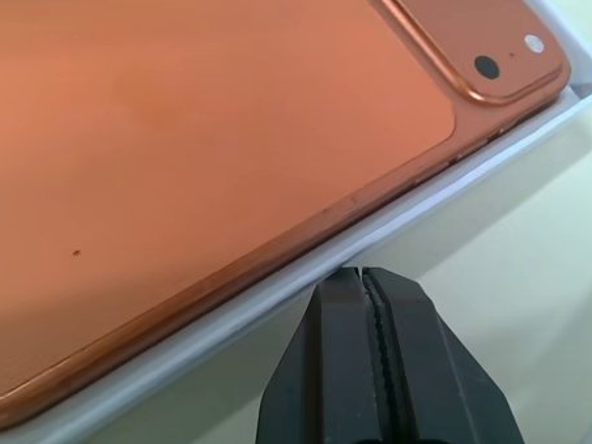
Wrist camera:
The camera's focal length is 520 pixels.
Question: Looking at this photo, what's the depth of point <550, 248>?
Answer: Approximately 131 mm.

Question: Give the 3D distance separating point <133, 227> and point <380, 401>.
Answer: Approximately 48 mm.

Question: Taking depth into account, what's the distance between point <550, 248> and point <68, 190>?
Answer: Approximately 114 mm.

Question: Compute the depth of point <380, 401> in camera coordinates.
Answer: Approximately 61 mm.

Question: depth from camera for point <133, 227>
Answer: Approximately 84 mm.

Question: Is point <417, 325> nearer to the point the photo was taken from than point <575, 370>? Answer yes or no.
Answer: Yes.

